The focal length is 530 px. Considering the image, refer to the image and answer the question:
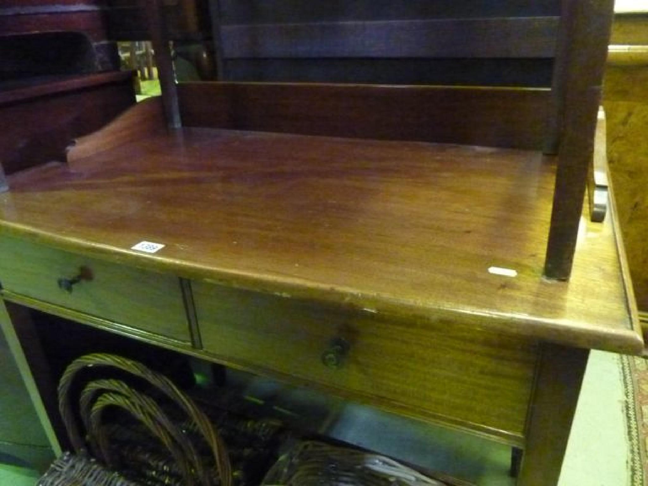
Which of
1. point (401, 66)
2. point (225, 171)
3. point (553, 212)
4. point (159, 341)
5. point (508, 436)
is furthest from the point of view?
point (401, 66)

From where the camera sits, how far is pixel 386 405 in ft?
1.93

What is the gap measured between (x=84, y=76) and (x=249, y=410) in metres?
0.81

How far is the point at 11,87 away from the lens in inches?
39.6

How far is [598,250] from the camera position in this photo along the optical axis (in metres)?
0.54

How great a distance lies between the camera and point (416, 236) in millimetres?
602

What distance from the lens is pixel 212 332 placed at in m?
0.66

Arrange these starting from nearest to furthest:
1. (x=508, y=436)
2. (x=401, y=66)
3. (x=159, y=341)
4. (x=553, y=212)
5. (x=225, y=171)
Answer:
1. (x=553, y=212)
2. (x=508, y=436)
3. (x=159, y=341)
4. (x=225, y=171)
5. (x=401, y=66)

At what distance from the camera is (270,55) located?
1.12 m

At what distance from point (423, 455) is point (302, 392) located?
359 millimetres

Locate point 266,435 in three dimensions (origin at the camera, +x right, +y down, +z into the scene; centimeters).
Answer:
(-11, 37, 103)

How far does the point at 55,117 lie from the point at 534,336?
995 mm

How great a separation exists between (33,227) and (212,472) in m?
0.54

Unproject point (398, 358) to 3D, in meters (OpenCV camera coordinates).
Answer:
(0.08, 0.12, 0.56)

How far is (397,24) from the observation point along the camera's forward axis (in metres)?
0.99

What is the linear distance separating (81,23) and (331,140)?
694 millimetres

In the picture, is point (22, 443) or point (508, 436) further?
point (22, 443)

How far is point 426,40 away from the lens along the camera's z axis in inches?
38.4

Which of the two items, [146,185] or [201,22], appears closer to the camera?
[146,185]

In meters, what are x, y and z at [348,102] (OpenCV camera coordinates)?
(0.05, -0.26, 1.00)

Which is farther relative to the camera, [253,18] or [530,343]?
[253,18]

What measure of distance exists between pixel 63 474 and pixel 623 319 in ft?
3.12

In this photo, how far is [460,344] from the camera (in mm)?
524
